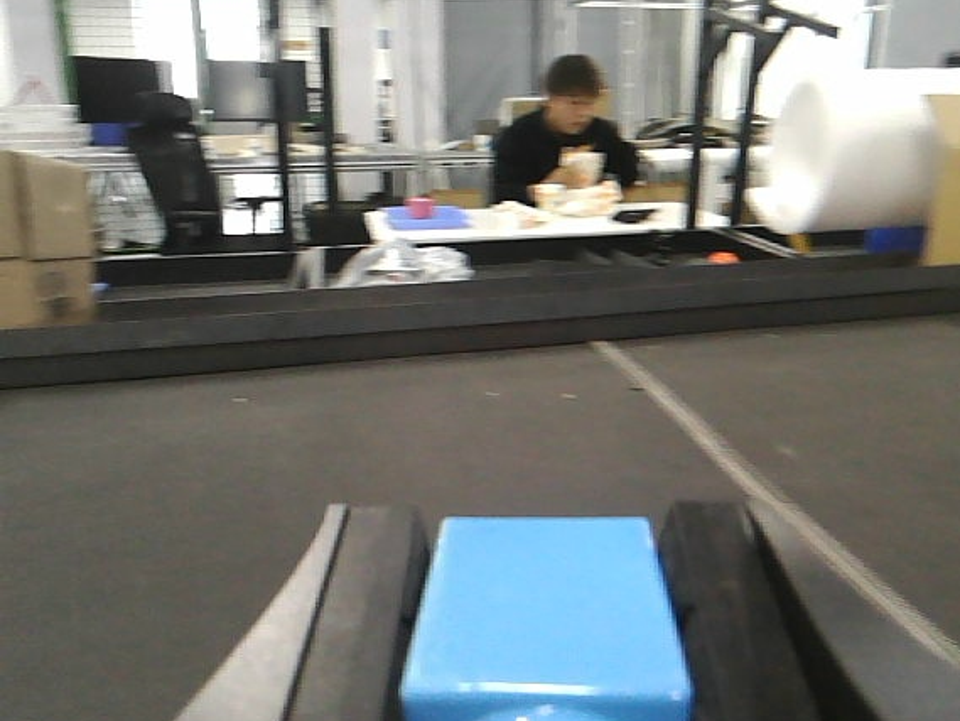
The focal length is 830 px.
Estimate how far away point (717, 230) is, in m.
2.095
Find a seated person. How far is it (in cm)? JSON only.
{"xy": [566, 127], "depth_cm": 251.3}
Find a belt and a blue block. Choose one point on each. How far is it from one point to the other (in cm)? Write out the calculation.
Belt: at (338, 449), depth ≈ 84.2 cm
Blue block: at (544, 627), depth ≈ 8.7 cm
Difference across the image ≈ 21.9 cm
Depth difference = 84.2 − 8.7 = 75.5 cm
Distance = √(difference across the image² + depth difference²) = √(21.9² + 75.5²) = 78.6 cm
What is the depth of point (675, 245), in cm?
205.4
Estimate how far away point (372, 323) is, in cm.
107.7
